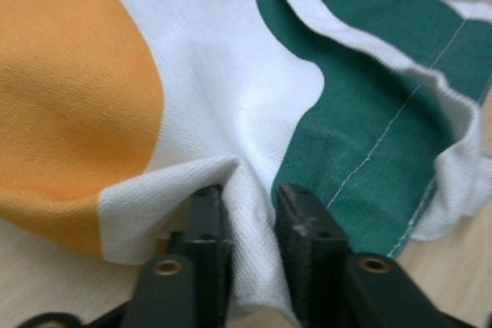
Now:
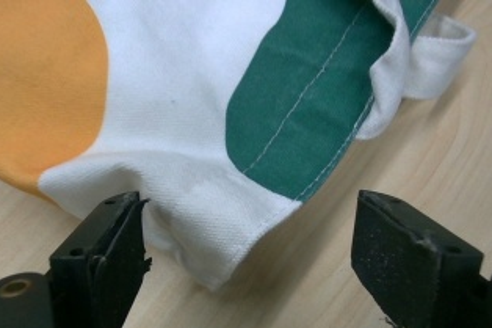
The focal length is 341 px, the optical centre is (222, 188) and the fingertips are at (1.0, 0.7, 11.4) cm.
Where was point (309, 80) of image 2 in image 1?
[353, 168]
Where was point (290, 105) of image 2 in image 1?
[331, 194]
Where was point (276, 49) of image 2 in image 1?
[316, 130]
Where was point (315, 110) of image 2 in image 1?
[361, 201]
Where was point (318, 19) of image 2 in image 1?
[359, 108]
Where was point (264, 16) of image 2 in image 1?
[300, 98]
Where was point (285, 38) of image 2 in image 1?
[326, 119]
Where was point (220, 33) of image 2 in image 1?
[251, 115]
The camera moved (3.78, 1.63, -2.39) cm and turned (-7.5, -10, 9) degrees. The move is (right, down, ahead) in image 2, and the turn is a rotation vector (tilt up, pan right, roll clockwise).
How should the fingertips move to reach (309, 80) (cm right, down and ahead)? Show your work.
Same point in image 1: (353, 168)
Lens distortion: small
Without the rotation = (353, 168) rotated by (7.5, 10, -9) degrees = (421, 91)
Parallax in x = 421 − 309 = 112 px
Pixels from centre = 421 − 222 = 199 px
Depth = (focal length × move right − pixels from centre × move ahead) ÷ parallax = (341 × 3.78 − 199 × (-2.39)) ÷ 112 = (1288.98 − (-475.61)) ÷ 112 = 1764.59 ÷ 112 = 15.8 cm
Right of the camera = (x − centre x) × depth ÷ focal length = (309 − 222) × 15.8 ÷ 341 = 4.0 cm
Down from the camera = (y − centre y) × depth ÷ focal length = (80 − 188) × 15.8 ÷ 341 = -5.0 cm
From the fingertips = (right, down, depth) − fingertips = (4.0, -5.0, 15.8) − (1.0, 0.7, 11.4) = (3.0, -5.7, 4.4) cm
Between the fingers? no
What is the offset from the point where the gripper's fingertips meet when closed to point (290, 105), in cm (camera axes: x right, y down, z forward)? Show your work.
Same point in image 1: (331, 194)
Lens distortion: small
Without the rotation = (331, 194) rotated by (7.5, 10, -9) degrees = (398, 124)
Parallax in x = 398 − 290 = 108 px
Pixels from centre = 398 − 222 = 176 px
Depth = (focal length × move right − pixels from centre × move ahead) ÷ parallax = (341 × 3.78 − 176 × (-2.39)) ÷ 108 = (1288.98 − (-420.64)) ÷ 108 = 1709.62 ÷ 108 = 15.8 cm
Right of the camera = (x − centre x) × depth ÷ focal length = (290 − 222) × 15.8 ÷ 341 = 3.2 cm
Down from the camera = (y − centre y) × depth ÷ focal length = (105 − 188) × 15.8 ÷ 341 = -3.8 cm
From the fingertips = (right, down, depth) − fingertips = (3.2, -3.8, 15.8) − (1.0, 0.7, 11.4) = (2.2, -4.5, 4.4) cm
Between the fingers? no
